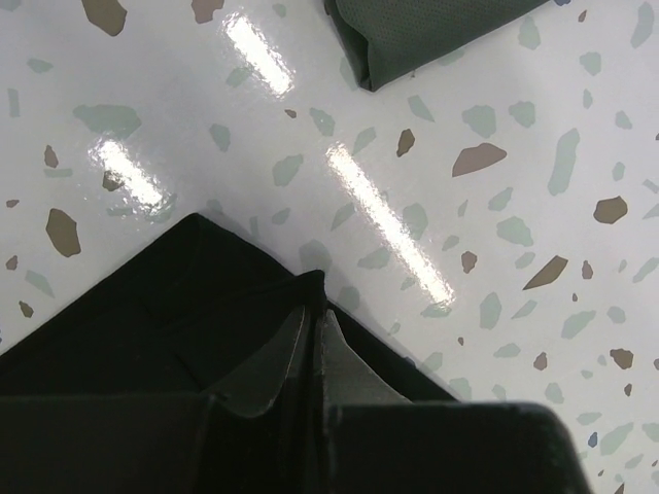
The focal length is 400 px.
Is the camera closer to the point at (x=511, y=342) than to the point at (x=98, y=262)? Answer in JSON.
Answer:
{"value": false}
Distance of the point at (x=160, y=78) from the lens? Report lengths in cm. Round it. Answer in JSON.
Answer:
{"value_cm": 16}
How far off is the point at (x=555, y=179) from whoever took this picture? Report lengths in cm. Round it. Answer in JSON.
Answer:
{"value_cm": 20}
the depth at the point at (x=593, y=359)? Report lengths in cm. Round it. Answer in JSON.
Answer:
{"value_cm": 23}
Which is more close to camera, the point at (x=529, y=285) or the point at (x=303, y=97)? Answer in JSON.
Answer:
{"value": "point at (x=303, y=97)"}
